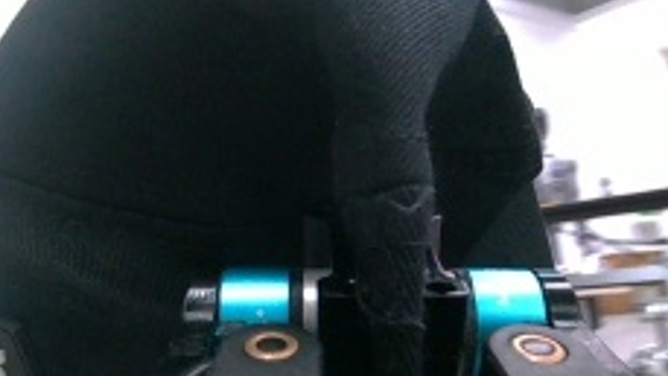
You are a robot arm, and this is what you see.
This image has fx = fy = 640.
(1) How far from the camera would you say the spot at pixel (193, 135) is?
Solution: 4.1 in
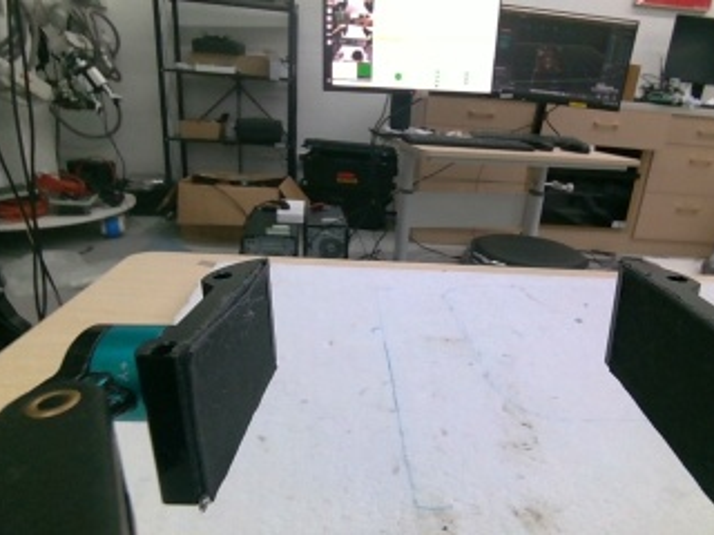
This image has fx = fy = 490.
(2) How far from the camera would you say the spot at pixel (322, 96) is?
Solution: 123.0 in
